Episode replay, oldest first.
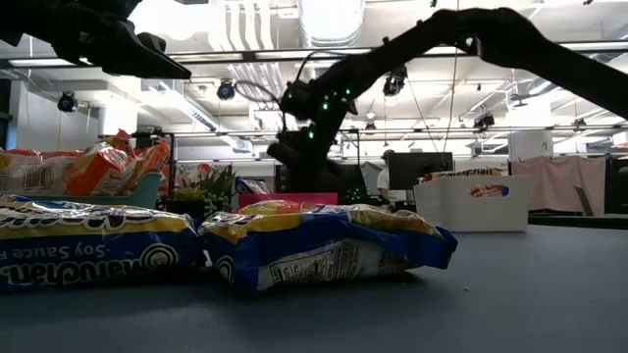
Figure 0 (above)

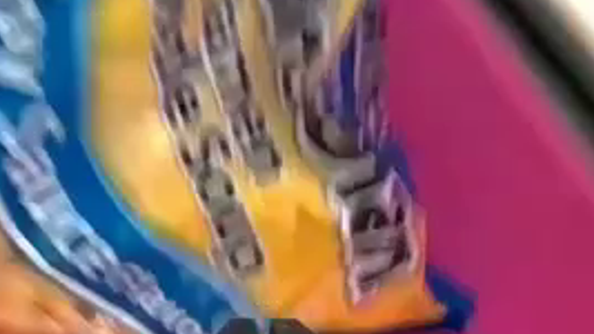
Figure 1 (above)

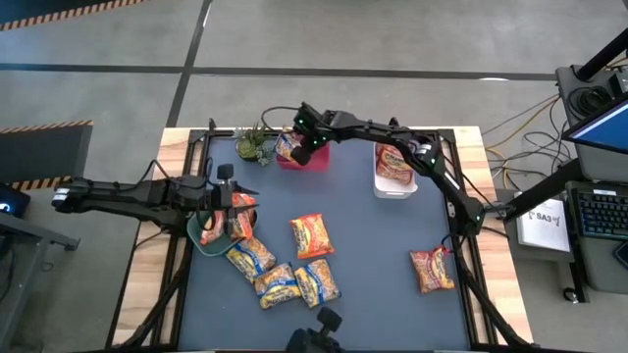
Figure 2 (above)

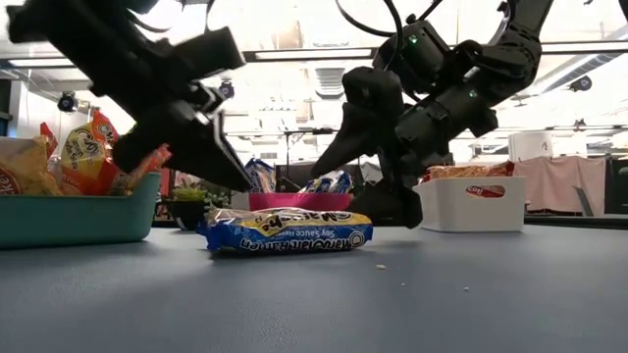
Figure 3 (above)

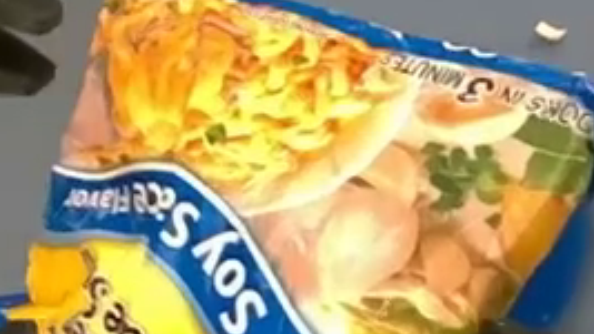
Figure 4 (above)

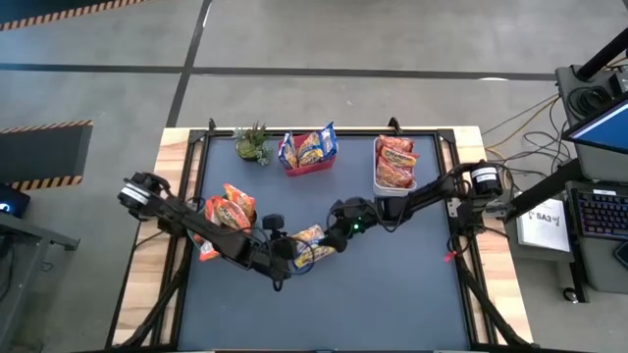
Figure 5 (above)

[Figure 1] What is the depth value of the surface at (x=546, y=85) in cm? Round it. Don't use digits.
seventeen centimetres
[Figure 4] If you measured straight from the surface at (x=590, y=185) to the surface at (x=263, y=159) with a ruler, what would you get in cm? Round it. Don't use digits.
six centimetres
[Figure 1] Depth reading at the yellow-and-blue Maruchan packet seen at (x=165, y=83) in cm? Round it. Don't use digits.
eleven centimetres
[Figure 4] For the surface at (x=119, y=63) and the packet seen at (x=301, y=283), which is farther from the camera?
the surface at (x=119, y=63)
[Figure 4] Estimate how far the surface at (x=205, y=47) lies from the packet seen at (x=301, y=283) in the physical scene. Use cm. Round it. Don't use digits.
six centimetres
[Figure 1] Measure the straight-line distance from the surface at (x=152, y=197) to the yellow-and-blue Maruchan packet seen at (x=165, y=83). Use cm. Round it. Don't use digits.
two centimetres
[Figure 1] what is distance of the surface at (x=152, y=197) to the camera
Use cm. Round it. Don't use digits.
twelve centimetres
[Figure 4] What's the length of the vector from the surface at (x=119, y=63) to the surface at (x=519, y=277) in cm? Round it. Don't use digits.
ten centimetres
